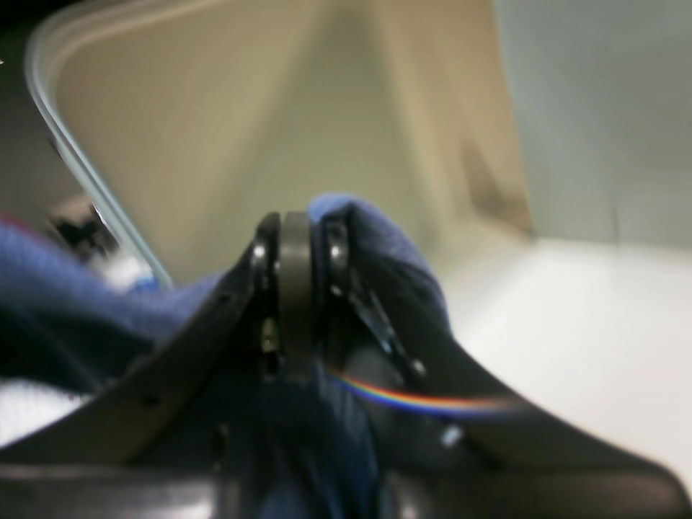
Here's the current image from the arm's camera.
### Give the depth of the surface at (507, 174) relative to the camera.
It's 67.2 cm away.

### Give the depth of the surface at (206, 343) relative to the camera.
It's 6.9 cm away.

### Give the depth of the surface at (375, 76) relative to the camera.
It's 47.6 cm away.

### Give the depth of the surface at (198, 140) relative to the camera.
It's 37.0 cm away.

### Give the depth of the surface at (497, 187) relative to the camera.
It's 66.4 cm away.

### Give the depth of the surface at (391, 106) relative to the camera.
It's 49.8 cm away.

